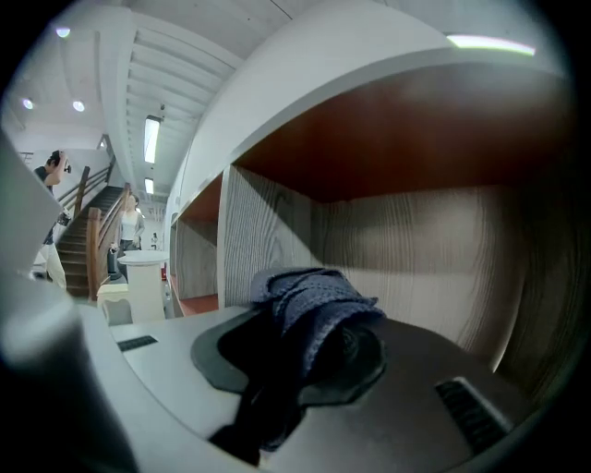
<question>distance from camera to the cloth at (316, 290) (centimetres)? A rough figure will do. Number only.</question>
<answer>9</answer>
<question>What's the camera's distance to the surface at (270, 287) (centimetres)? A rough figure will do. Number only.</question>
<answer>10</answer>
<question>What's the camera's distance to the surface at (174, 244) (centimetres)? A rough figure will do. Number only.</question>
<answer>49</answer>
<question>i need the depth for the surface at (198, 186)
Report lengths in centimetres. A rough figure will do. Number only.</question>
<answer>73</answer>
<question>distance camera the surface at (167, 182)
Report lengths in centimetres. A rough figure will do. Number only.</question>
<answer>275</answer>
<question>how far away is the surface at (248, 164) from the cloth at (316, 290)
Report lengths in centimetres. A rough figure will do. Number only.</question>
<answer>10</answer>
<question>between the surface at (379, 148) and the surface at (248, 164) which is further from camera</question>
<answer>surface at (248, 164)</answer>
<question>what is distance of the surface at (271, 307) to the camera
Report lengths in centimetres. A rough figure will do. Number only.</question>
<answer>9</answer>
